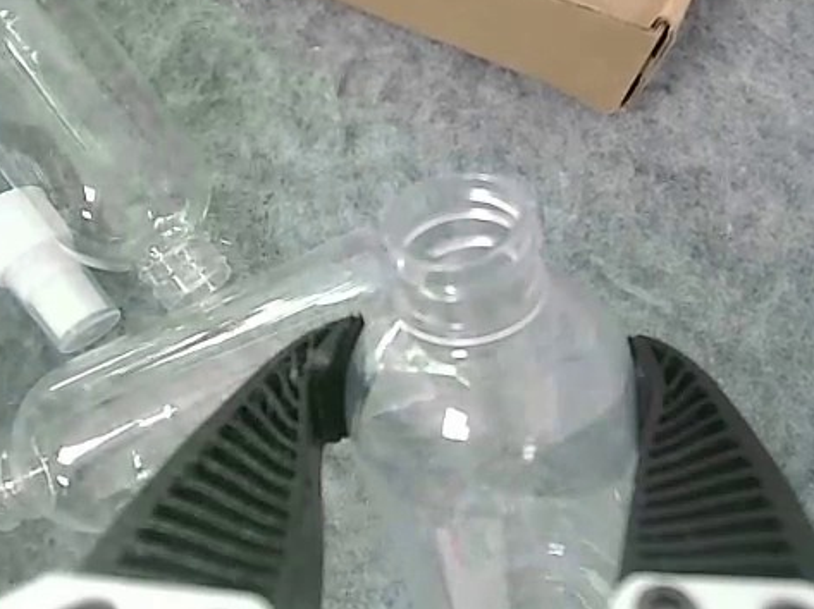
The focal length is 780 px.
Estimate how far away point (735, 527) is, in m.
0.087
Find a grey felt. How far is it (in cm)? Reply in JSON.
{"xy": [797, 212], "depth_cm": 22.3}
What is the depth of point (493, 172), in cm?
22.5
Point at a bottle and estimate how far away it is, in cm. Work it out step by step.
Pixel: (494, 430)
Endpoints: (350, 406), (634, 406)
Size in the image = 634 - 350 = 284 px
Real size: about 4.3 cm
Distance = focal length * real size / size in the image = 780 * 4.3 / 284 = 11.8 cm
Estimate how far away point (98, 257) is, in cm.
21.9
